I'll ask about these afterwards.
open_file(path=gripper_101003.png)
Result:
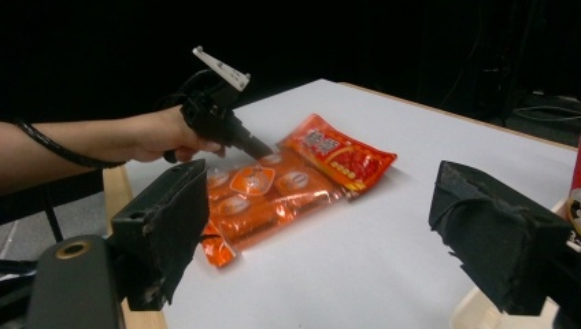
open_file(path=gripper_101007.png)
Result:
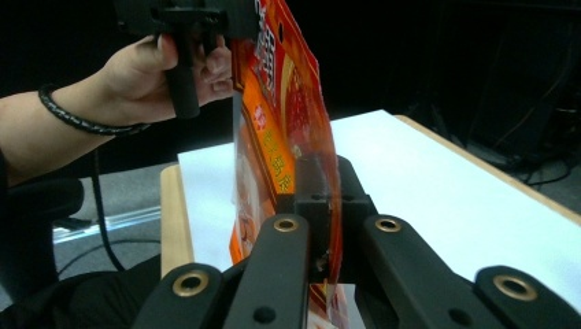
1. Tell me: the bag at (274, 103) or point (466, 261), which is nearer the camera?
It's the bag at (274, 103).
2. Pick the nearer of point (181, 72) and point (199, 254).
Point (181, 72) is closer to the camera.
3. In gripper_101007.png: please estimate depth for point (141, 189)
Roughly 1.553 m from the viewpoint.
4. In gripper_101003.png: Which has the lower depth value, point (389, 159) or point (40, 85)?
Should be point (389, 159).
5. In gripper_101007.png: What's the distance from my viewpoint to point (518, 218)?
0.420 m or so.
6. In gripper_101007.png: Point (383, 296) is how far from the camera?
0.068 m or so.
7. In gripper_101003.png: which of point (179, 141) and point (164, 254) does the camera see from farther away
Point (179, 141) is the more distant one.
